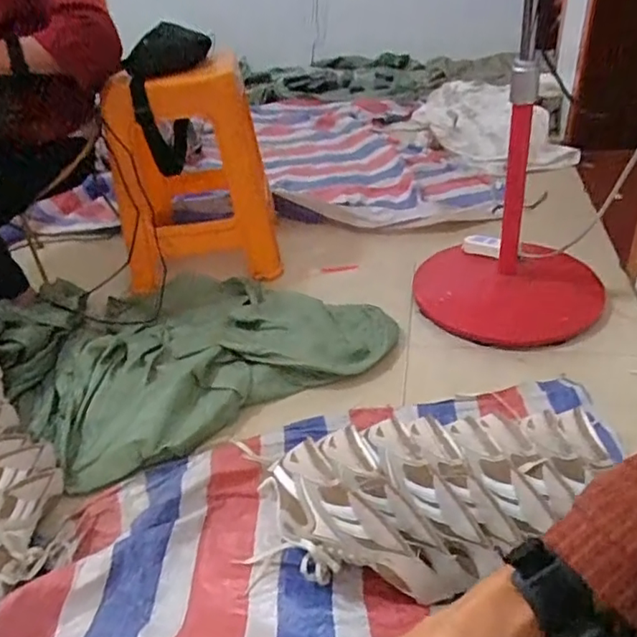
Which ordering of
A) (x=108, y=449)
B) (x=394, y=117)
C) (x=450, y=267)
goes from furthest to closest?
(x=394, y=117)
(x=450, y=267)
(x=108, y=449)

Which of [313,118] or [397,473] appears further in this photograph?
[313,118]

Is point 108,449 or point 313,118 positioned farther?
point 313,118

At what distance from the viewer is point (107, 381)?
1051 millimetres

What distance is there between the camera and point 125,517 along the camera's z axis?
861mm

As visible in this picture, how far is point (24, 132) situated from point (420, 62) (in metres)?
1.665

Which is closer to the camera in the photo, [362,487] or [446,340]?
[362,487]

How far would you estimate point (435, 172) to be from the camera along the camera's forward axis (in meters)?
1.667

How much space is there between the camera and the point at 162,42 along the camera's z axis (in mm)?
1242

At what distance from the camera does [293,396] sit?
3.367 feet

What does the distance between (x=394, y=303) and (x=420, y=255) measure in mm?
133

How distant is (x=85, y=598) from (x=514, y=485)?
557mm

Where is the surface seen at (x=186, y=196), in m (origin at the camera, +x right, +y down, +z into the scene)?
(-0.326, -0.301, 1.423)

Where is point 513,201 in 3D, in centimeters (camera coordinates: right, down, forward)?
(37.6, -22.6, 110.8)

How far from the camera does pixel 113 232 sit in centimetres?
161.2

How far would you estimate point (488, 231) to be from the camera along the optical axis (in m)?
1.436

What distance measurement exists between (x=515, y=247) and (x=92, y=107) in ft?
2.904

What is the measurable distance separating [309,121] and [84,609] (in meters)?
1.850

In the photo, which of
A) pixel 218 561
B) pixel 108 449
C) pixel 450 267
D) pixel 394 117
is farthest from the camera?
pixel 394 117

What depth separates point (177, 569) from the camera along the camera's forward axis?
0.778 meters

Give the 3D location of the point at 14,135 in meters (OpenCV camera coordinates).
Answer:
(-0.581, -0.349, 1.099)

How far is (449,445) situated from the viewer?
0.726 metres

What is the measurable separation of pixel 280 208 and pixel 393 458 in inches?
37.73
